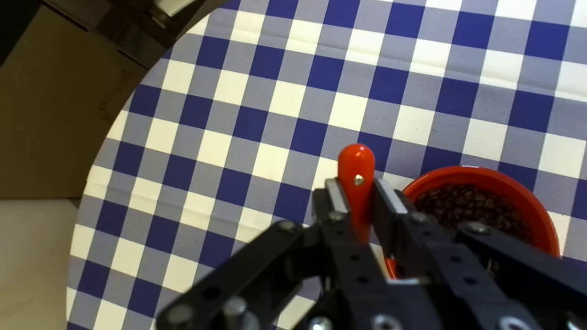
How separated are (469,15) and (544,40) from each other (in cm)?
9.0

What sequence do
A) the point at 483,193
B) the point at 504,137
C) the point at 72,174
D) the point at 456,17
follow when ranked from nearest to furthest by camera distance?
the point at 483,193 → the point at 504,137 → the point at 456,17 → the point at 72,174

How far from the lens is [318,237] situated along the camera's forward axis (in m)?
0.123

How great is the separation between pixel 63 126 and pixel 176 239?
77.3 cm

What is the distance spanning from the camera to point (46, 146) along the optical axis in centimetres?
99.0

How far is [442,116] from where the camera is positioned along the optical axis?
0.416m

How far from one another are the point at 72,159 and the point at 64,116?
0.196 m

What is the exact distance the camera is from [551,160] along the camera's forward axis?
1.269 ft

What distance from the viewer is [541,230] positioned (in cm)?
33.0

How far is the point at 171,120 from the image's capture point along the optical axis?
1.605 ft

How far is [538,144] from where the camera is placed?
39.1cm

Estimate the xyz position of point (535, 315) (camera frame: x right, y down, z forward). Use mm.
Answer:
(73, 46, 102)

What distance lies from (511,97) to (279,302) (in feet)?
1.352

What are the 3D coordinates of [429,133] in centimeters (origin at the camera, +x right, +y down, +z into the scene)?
(16.9, -3.9, 41.7)

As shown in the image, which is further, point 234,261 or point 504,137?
point 504,137

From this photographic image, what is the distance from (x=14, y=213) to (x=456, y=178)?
1206 mm

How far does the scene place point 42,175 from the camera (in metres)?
1.058

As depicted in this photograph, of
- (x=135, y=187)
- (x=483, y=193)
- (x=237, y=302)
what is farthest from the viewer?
(x=135, y=187)

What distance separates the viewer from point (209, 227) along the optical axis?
461mm

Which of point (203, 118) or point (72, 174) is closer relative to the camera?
point (203, 118)

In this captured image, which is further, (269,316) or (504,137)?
(504,137)

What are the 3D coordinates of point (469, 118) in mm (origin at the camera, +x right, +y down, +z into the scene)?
(215, -57, 410)

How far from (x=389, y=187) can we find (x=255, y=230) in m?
0.315
